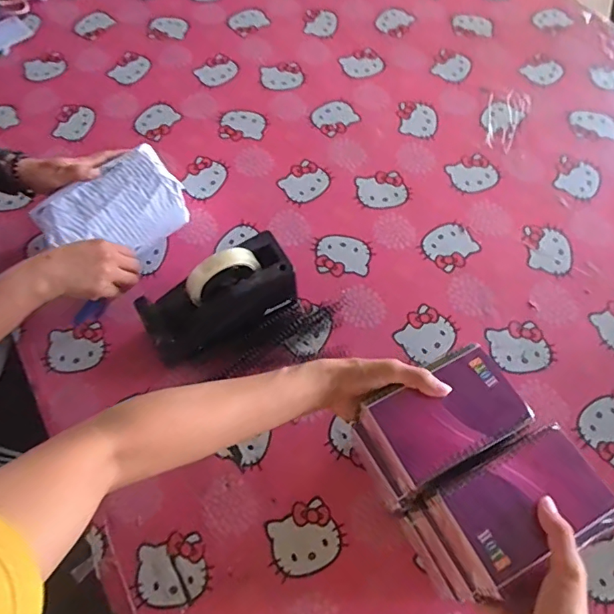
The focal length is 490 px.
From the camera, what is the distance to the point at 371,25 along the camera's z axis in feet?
3.41

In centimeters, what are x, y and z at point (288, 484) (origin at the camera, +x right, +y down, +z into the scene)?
(-2.2, 21.7, 60.5)

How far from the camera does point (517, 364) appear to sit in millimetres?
671

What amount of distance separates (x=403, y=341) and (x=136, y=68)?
77.4cm

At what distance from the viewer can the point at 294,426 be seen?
0.64 m

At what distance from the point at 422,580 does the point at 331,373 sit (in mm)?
274

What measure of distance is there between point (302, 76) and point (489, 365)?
73.1 centimetres

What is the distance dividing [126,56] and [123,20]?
0.12 meters

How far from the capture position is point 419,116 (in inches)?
35.50

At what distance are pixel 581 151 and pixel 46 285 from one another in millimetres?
864

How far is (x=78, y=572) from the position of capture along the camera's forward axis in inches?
22.49

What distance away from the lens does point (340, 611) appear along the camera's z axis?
21.55 inches

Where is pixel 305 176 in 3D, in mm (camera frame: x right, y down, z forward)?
(-3, -222, 839)

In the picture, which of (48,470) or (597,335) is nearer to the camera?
(48,470)

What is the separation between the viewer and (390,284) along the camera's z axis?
0.73 m

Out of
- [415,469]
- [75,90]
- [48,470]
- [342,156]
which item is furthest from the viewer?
[75,90]

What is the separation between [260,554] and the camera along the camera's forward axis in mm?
573

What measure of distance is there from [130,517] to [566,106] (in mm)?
982

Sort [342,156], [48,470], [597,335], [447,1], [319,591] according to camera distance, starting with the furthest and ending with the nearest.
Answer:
[447,1]
[342,156]
[597,335]
[319,591]
[48,470]

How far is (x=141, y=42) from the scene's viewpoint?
1.04 metres

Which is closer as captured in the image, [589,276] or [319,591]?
[319,591]

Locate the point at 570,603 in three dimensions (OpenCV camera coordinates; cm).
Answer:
(19.4, 21.9, 36.5)

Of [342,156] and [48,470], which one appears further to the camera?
[342,156]
